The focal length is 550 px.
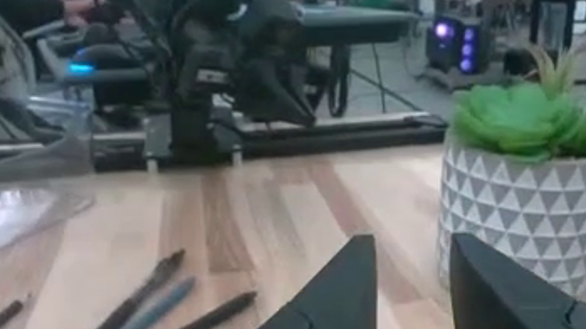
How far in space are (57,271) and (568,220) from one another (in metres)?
0.422

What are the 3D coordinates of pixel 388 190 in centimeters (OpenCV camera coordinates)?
(11.6, 3.1, 64.7)

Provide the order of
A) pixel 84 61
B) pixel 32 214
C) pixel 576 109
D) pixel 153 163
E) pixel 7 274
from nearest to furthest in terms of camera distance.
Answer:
1. pixel 576 109
2. pixel 7 274
3. pixel 32 214
4. pixel 153 163
5. pixel 84 61

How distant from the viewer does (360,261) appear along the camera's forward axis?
0.090 meters

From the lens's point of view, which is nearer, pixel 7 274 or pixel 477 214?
pixel 477 214

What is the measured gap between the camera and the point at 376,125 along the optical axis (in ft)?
2.785

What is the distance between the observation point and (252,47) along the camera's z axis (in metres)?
0.587

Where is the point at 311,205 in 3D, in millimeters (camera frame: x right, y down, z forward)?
(23, 46, 617)

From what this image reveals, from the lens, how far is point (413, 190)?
2.114 ft

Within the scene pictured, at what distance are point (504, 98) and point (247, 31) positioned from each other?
296 millimetres

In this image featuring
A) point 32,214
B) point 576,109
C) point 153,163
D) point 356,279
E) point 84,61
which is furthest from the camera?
point 84,61

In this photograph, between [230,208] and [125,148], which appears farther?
[125,148]

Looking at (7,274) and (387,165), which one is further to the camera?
(387,165)

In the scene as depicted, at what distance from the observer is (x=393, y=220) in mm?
571

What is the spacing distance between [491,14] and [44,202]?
16.643ft

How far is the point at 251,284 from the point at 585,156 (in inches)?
11.13

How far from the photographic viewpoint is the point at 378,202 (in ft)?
2.020

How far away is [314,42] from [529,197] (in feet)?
2.981

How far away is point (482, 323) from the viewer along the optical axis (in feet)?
0.274

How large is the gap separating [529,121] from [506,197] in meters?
0.056

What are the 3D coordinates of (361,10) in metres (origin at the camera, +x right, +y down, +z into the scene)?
(0.173, -0.380, 1.333)

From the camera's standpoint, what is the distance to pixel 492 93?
40.7cm

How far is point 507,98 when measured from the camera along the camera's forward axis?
396mm
